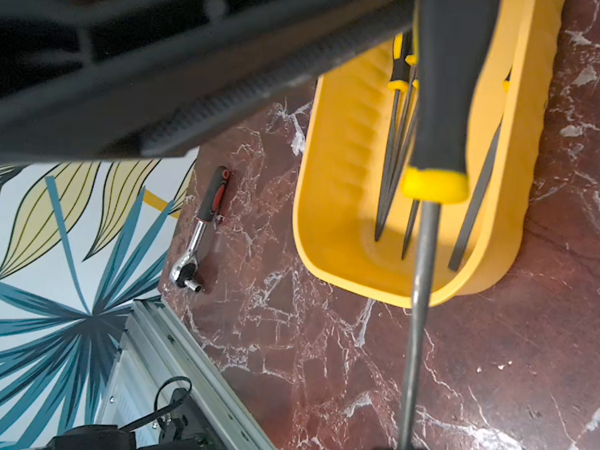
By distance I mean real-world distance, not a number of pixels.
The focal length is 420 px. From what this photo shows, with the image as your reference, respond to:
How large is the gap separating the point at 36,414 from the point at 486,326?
0.69 metres

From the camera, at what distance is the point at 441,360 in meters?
0.28

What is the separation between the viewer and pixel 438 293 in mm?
210

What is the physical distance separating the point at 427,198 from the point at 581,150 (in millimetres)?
205

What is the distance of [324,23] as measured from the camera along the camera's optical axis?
0.206 feet

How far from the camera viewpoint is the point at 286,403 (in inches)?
15.68

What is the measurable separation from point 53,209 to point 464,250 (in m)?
0.56

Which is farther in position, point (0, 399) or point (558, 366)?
point (0, 399)

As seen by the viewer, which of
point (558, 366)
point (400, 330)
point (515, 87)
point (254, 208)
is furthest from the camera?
point (254, 208)

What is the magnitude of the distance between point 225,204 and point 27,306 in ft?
1.01

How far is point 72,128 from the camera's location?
0.201 feet

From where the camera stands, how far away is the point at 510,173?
0.20 meters

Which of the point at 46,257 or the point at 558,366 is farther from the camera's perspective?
the point at 46,257

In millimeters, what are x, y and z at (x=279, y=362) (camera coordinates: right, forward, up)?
(-16, 417, -121)

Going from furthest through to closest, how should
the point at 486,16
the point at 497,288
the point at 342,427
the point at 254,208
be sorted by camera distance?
the point at 254,208 → the point at 342,427 → the point at 497,288 → the point at 486,16

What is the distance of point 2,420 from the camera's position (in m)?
0.68

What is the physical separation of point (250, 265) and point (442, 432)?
0.905 feet

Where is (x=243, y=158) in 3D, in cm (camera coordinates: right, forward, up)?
(-6.0, 53.3, 7.4)

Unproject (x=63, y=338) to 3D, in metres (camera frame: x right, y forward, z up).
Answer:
(-0.322, 0.692, -0.151)

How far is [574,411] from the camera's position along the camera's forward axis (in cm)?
20.3

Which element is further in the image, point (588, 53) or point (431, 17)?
point (588, 53)

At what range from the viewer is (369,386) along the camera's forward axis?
32.3 centimetres

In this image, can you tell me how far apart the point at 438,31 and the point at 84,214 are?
661mm
